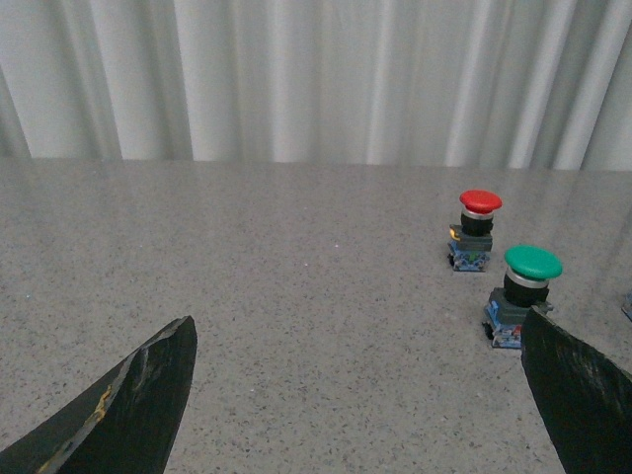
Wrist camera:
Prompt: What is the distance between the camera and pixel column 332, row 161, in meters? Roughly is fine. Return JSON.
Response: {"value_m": 0.68}

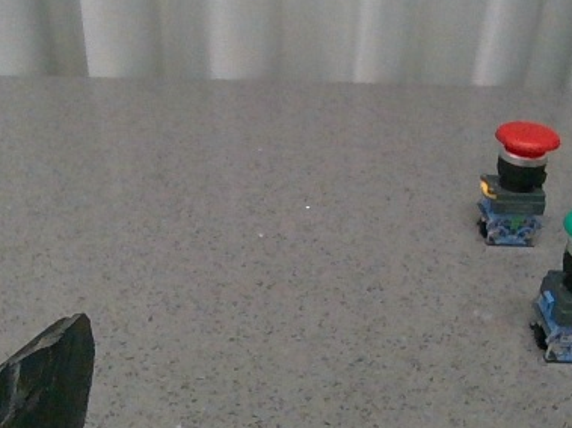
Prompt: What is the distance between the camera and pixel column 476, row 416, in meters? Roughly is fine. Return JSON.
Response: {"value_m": 0.28}

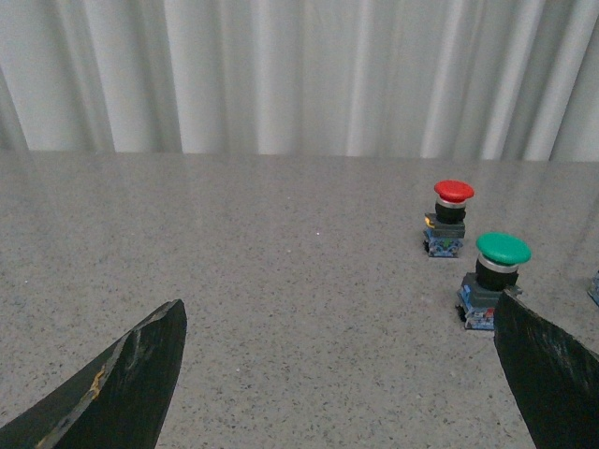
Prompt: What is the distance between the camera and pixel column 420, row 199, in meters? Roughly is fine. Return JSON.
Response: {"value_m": 0.52}

